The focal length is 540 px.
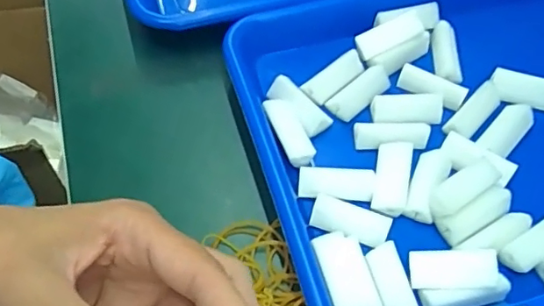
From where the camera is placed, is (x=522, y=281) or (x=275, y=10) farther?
(x=275, y=10)

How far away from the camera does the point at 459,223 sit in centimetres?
31.2

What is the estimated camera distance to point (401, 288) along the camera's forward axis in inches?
11.39

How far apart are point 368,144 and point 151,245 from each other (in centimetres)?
18.5

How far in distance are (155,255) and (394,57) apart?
0.242 metres

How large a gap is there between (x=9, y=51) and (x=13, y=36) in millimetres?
24

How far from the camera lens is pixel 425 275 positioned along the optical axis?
0.966 ft

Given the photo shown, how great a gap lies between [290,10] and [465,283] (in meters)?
0.217

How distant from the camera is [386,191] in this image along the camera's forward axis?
1.062 ft

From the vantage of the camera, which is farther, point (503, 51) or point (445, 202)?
point (503, 51)

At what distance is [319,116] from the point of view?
1.163ft

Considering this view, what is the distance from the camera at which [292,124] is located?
1.135 feet

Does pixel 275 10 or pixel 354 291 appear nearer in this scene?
pixel 354 291

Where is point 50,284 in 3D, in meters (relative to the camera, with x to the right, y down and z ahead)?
(-0.076, 0.045, 0.184)

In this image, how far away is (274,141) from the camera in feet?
1.105

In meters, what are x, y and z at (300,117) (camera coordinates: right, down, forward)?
(0.018, -0.023, 0.352)

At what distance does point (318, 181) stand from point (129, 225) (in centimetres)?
14.9

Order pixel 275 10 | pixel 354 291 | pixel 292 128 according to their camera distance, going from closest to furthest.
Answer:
pixel 354 291 → pixel 292 128 → pixel 275 10

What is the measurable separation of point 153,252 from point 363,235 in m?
0.144

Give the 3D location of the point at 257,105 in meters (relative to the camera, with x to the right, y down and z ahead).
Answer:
(-0.009, -0.030, 0.352)

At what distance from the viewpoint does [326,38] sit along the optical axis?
0.406 metres

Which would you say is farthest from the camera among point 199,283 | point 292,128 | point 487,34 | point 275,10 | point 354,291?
point 487,34

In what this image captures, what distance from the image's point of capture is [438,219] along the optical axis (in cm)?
31.4
